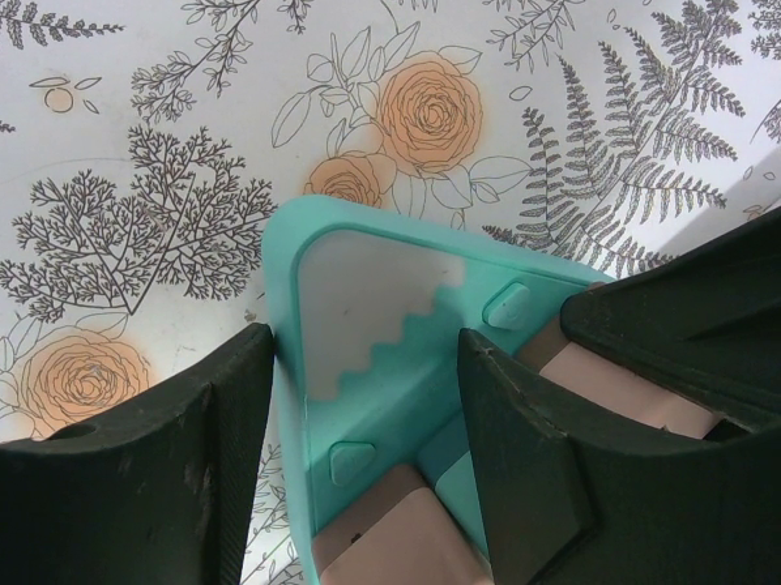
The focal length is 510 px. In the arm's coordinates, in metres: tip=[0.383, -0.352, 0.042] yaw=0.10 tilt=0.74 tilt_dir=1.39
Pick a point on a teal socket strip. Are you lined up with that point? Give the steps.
Teal socket strip: at (378, 350)
Where the gripper would land if lowered straight down: (362, 336)
Offset right in the picture ≈ 0.003 m
Offset up in the picture ≈ -0.001 m
Picture right, in the arm's axes = (cos(yaw), sin(yaw)) = (cos(0.10), sin(0.10)) = (0.995, 0.100)
Picture up, in the arm's axes = (-sin(yaw), cos(yaw)) = (-0.100, 0.995)
Move = offset right * picture right + offset up * picture up = 0.003 * (0.995, 0.100) + (-0.001) * (-0.100, 0.995) = (0.003, -0.001) m
Target = tip + move = (0.383, -0.352) + (0.003, -0.001) = (0.386, -0.353) m
Distance to move = sqrt(0.003^2 + (-0.001)^2) = 0.003 m
Lined up (within 0.02 m)? 0.003 < 0.02, so yes
